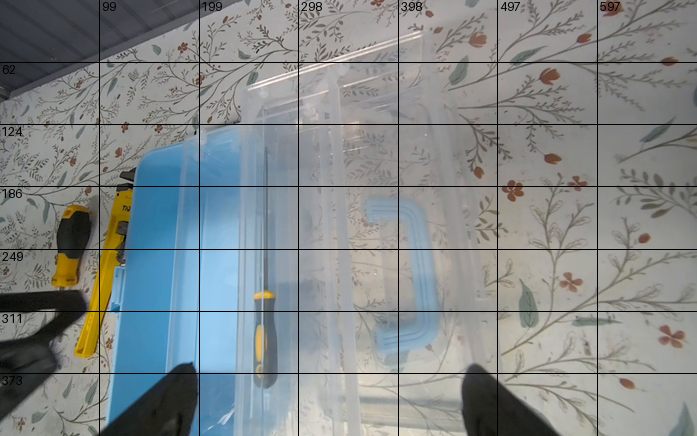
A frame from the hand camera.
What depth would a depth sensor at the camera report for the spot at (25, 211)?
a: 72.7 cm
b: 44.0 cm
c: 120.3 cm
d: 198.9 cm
b
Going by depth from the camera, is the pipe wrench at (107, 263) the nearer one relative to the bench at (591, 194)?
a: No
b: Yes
a
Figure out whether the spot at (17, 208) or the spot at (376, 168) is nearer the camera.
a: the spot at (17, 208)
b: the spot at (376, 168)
b
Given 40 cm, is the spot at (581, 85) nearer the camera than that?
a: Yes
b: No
a
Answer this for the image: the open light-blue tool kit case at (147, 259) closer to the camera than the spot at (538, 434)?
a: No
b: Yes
a
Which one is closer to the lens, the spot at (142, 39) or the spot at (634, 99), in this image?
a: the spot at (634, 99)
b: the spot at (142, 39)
a
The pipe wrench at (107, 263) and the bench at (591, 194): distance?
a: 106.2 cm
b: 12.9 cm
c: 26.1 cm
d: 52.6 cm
d
